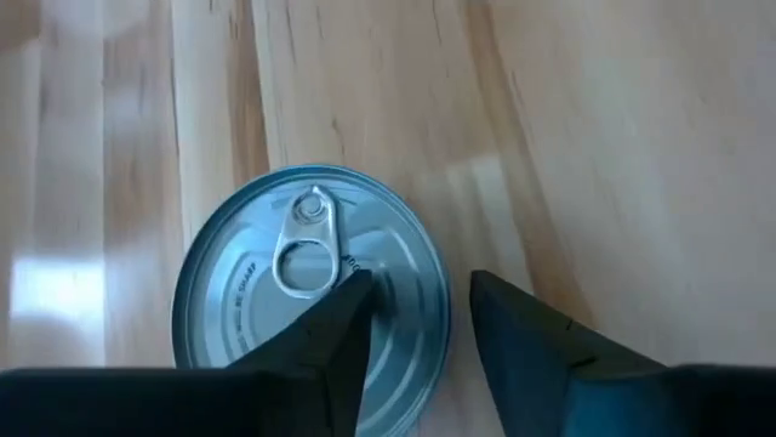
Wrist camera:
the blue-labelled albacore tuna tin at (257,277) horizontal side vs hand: left
